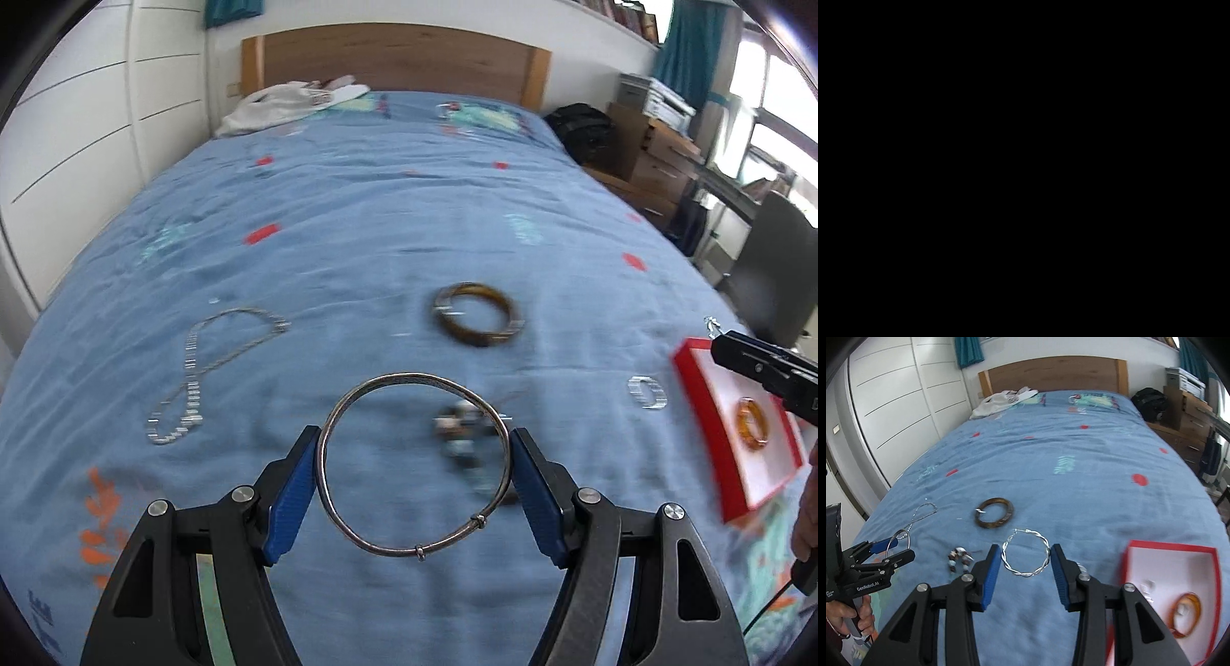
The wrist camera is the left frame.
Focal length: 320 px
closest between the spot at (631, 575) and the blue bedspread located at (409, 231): spot at (631, 575)
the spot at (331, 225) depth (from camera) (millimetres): 355
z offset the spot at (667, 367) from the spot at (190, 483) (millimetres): 103
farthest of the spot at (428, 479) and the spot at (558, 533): spot at (428, 479)
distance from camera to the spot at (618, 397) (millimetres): 227
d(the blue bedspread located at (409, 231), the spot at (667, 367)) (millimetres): 337
